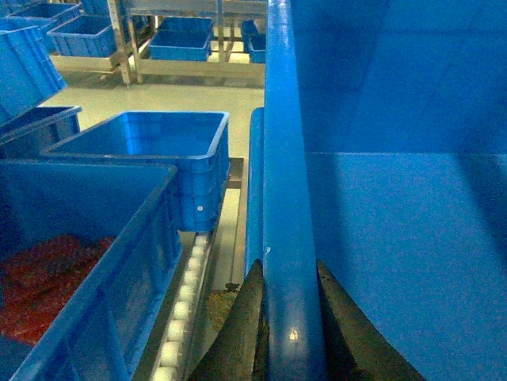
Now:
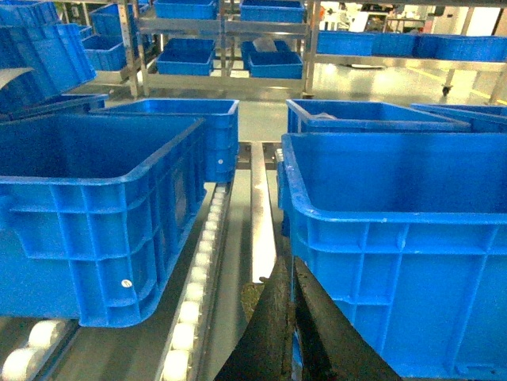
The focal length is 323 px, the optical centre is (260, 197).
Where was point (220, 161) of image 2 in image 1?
[200, 208]
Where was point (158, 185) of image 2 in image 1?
[77, 349]
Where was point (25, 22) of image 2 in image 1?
out of view
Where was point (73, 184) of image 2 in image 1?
out of view
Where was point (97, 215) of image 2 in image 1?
out of view
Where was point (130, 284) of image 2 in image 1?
out of view
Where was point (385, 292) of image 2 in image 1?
out of view
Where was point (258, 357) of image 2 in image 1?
on the gripper
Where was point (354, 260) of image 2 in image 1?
out of view
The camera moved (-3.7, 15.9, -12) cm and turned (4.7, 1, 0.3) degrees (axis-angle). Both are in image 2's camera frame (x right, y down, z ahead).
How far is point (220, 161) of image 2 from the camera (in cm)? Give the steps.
Same point in image 1: (200, 208)
Lens distortion: small
Without the rotation = (200, 208) rotated by (-4.7, -1, -0.3) degrees = (194, 235)
Parallax in y = 235 − 161 = 74 px
Pixels from centre = 235 − 197 = 38 px
Depth = (focal length × move down − pixels from centre × move ahead) ÷ parallax = (323 × 15.9 − 38 × (-12)) ÷ 74 = (5135.7 − (-456)) ÷ 74 = 5591.7 ÷ 74 = 75.6 cm
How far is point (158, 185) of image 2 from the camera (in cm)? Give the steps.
Same point in image 1: (77, 349)
Lens distortion: small
Without the rotation = (77, 349) rotated by (-4.7, -1, -0.3) degrees = (62, 386)
Parallax in y = 386 − 185 = 201 px
Pixels from centre = 386 − 197 = 189 px
Depth = (focal length × move down − pixels from centre × move ahead) ÷ parallax = (323 × 15.9 − 189 × (-12)) ÷ 201 = (5135.7 − (-2268)) ÷ 201 = 7403.7 ÷ 201 = 36.8 cm
